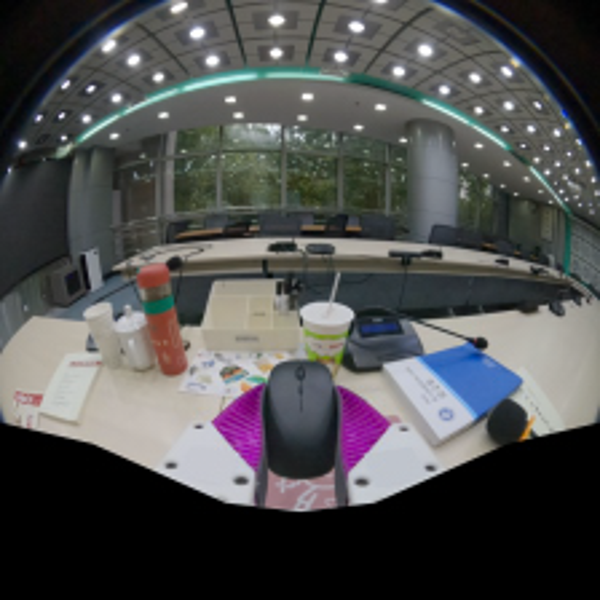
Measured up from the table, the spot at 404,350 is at 1 inch.
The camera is 12 inches above the table.
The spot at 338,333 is 4 inches above the table.
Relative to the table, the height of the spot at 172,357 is 2 inches.
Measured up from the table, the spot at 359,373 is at 0 inches.
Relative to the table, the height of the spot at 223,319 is 2 inches.
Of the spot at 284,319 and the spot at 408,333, the spot at 284,319 is higher.
